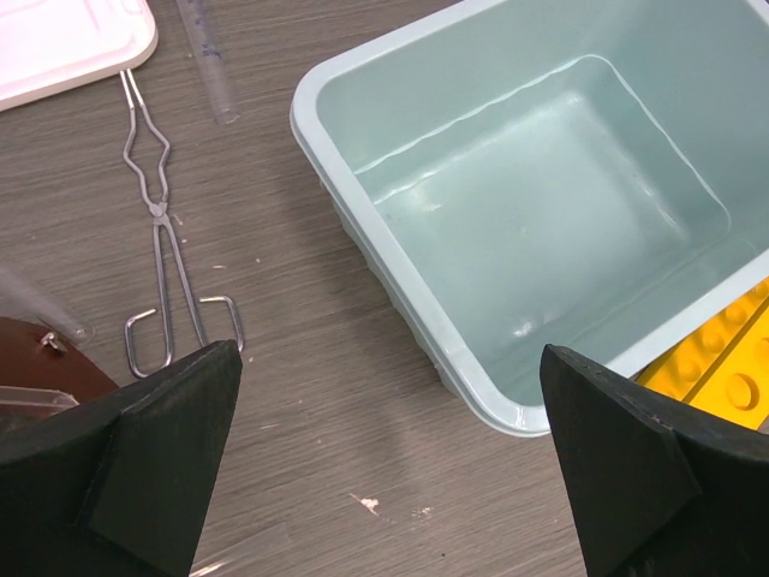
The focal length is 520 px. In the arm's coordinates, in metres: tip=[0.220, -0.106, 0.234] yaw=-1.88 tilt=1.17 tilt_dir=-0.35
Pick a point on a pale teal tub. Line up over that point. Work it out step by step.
Pale teal tub: at (586, 156)
Going straight down, the gripper lands at: (357, 410)
Error right in the picture ≈ 0.188 m
Error up in the picture ≈ 0.208 m
Picture right, in the arm's axes = (cos(yaw), sin(yaw)) = (cos(-1.88), sin(-1.88)) = (-0.304, -0.953)
Picture up, in the arm's axes = (-sin(yaw), cos(yaw)) = (0.953, -0.304)
Move = error right × picture right + error up × picture up = 0.188 × (-0.304, -0.953) + 0.208 × (0.953, -0.304) = (0.141, -0.242) m
Goal = tip + move = (0.220, -0.106) + (0.141, -0.242) = (0.361, -0.348) m
Distance to move = √(0.141² + (-0.242)²) = 0.280 m
Lined up to begin with (within 0.02 m)? 0.280 ≥ 0.02, so no
